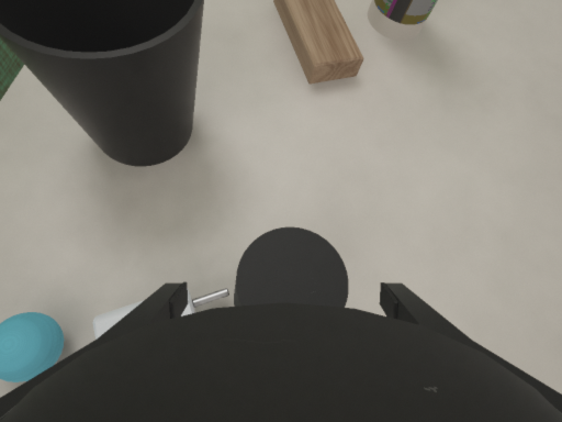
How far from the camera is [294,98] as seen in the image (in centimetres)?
25.9

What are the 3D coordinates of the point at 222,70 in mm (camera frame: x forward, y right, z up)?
(260, -41, 98)

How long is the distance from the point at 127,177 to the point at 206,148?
0.165 feet

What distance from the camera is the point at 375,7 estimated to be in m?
0.287

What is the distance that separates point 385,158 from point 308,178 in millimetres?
57

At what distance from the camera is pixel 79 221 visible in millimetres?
205

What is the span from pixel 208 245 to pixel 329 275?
0.077m

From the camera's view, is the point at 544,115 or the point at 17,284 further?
the point at 544,115

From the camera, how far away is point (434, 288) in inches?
8.62

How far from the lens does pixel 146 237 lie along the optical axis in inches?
8.14

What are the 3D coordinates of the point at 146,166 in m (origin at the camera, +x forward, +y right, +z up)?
(0.224, -0.081, 0.027)

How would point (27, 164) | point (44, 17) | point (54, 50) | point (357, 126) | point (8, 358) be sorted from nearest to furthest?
point (54, 50) → point (8, 358) → point (44, 17) → point (27, 164) → point (357, 126)

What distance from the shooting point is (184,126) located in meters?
0.210

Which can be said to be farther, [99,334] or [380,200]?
[380,200]

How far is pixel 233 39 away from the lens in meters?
0.273

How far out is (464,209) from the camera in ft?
0.798

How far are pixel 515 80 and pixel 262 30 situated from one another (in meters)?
0.205
